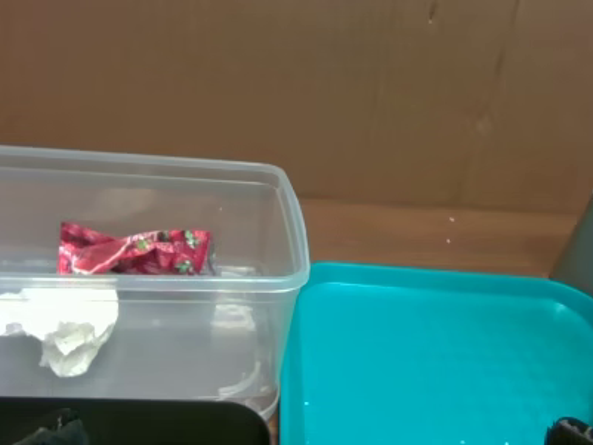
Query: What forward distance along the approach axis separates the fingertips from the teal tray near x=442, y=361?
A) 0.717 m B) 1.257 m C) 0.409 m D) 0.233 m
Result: D
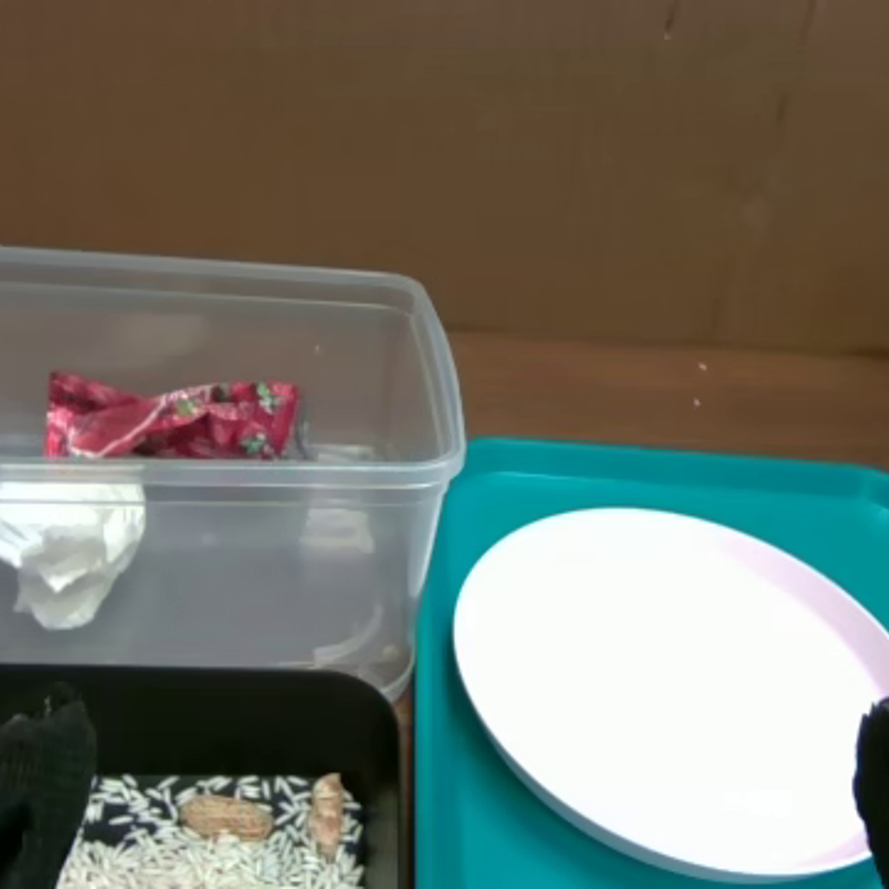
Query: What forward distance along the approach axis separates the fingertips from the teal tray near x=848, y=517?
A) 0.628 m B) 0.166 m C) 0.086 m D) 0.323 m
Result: D
